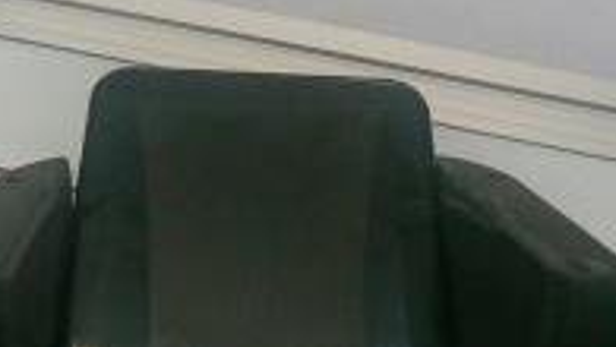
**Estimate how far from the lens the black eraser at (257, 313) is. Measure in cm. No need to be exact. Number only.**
8

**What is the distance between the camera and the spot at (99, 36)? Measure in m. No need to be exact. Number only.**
0.14

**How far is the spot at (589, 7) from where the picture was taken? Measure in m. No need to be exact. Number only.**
0.17

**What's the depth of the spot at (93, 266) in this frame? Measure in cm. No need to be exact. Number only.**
8

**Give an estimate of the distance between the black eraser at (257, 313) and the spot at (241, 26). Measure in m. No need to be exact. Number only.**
0.08

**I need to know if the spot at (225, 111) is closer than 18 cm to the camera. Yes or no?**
Yes

